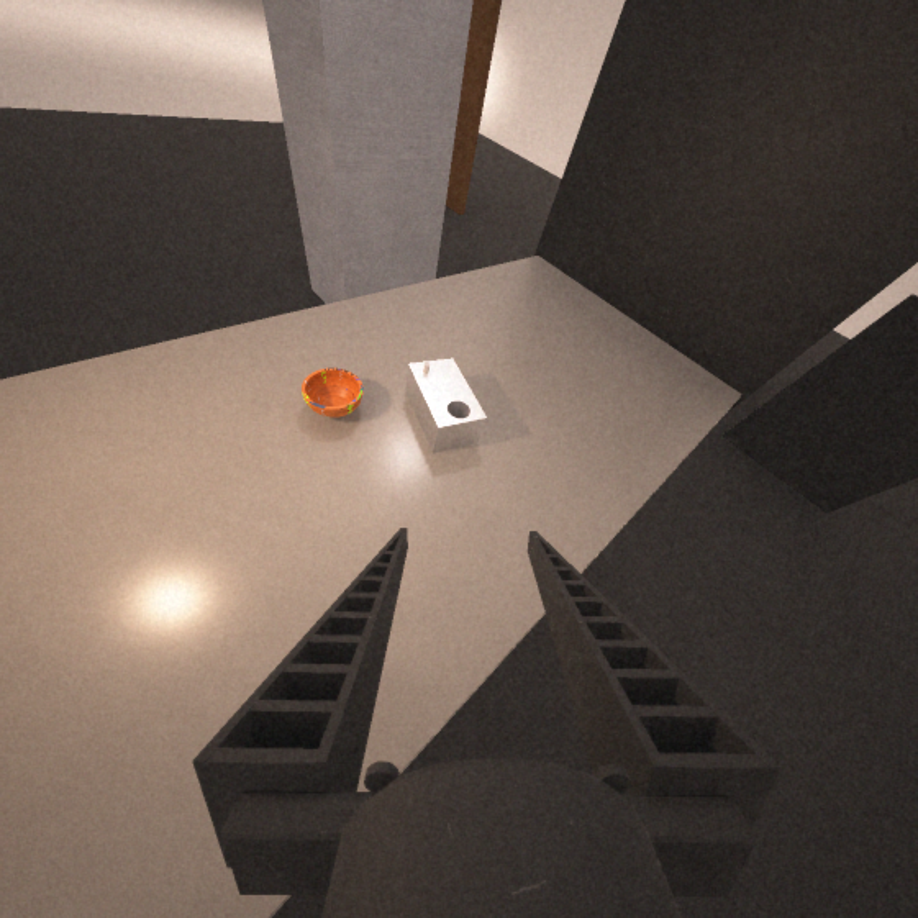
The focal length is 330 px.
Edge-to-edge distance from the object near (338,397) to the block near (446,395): 72 mm
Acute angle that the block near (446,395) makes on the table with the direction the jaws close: 66°
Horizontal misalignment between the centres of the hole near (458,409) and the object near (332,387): 183 mm
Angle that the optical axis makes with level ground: 54°
